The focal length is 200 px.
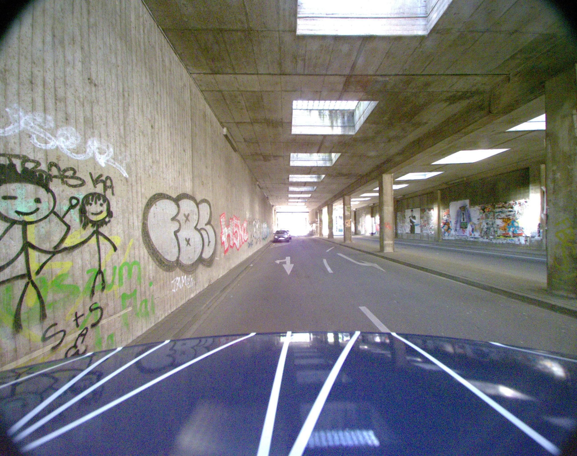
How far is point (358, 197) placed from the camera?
22.5 m

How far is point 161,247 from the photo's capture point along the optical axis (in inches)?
135

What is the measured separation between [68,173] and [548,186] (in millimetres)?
7288

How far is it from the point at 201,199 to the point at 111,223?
2.67 metres

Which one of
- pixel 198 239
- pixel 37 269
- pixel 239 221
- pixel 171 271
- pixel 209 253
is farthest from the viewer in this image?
pixel 239 221

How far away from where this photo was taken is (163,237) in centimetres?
349

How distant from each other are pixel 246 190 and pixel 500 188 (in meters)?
15.6

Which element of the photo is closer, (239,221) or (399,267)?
(399,267)

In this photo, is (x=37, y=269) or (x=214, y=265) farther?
(x=214, y=265)

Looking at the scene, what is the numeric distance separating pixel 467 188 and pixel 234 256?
17.3 metres

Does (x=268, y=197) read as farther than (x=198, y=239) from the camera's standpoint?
Yes

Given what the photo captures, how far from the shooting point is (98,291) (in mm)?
2273

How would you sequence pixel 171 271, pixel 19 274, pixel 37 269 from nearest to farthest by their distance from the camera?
pixel 19 274, pixel 37 269, pixel 171 271

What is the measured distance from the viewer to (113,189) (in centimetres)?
252

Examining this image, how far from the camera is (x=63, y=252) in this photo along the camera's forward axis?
6.36 feet

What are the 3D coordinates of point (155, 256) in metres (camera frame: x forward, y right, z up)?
(3.25, -2.16, -0.42)

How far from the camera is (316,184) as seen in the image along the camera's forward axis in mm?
15258

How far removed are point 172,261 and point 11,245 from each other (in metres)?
2.22

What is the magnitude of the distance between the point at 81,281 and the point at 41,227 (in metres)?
0.64

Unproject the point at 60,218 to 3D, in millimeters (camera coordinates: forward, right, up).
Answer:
(1910, -2161, 109)

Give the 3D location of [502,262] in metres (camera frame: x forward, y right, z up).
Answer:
(8.53, 8.98, -1.36)

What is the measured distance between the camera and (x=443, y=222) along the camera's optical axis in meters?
17.5

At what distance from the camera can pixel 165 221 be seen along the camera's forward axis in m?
3.56
